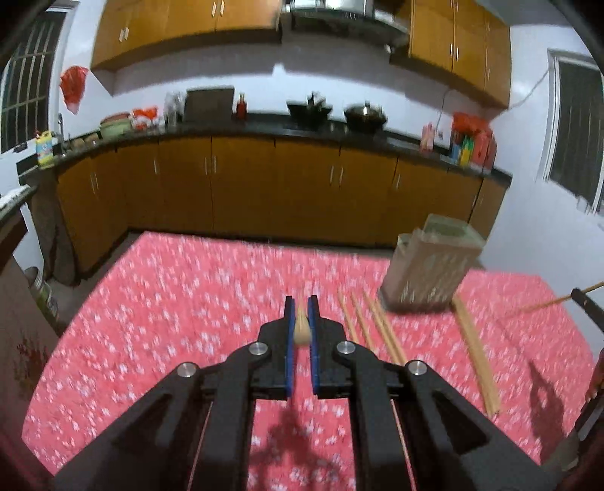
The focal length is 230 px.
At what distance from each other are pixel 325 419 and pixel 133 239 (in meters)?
1.807

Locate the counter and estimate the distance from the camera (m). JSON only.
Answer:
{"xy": [188, 302], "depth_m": 0.302}

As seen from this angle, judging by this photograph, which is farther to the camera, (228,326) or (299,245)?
(299,245)

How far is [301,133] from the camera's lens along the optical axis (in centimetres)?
120.8

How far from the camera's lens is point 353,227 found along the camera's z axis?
154.1 cm

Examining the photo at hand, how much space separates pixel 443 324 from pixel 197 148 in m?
1.418

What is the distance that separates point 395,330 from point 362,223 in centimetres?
128.2

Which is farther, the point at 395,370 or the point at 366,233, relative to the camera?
the point at 366,233

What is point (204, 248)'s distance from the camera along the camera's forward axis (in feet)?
1.354

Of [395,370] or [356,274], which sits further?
[356,274]

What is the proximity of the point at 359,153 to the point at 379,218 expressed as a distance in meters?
0.473

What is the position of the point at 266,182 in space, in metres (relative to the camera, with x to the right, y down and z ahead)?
(-0.209, -0.385, 1.347)

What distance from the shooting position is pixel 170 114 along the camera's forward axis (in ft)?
4.676

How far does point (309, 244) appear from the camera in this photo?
5.297ft

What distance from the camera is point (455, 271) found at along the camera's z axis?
0.958ft

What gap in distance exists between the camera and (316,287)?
14.56 inches

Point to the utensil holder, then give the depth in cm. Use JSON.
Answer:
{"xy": [430, 272], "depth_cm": 29.0}

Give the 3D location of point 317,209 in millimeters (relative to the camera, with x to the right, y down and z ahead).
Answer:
(105, -237, 1457)

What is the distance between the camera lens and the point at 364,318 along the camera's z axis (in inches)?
12.74
